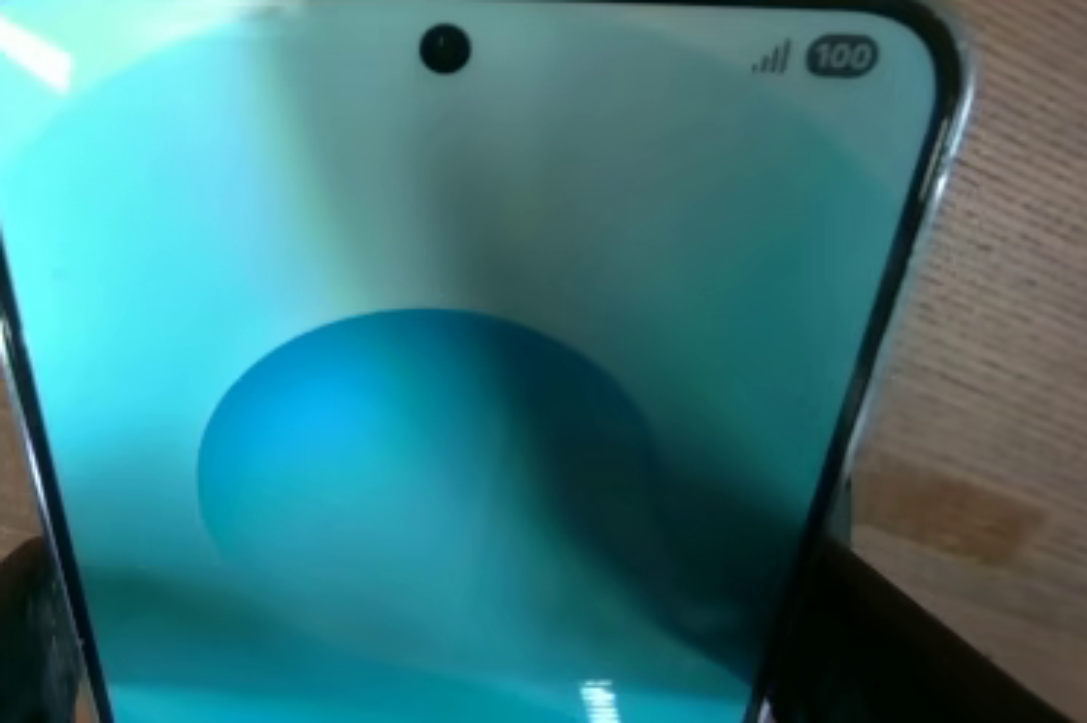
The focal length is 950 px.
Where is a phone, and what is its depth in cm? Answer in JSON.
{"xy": [447, 223], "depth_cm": 6.6}
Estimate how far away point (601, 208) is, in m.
0.065
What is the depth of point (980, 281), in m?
0.172
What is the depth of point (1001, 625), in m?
0.212
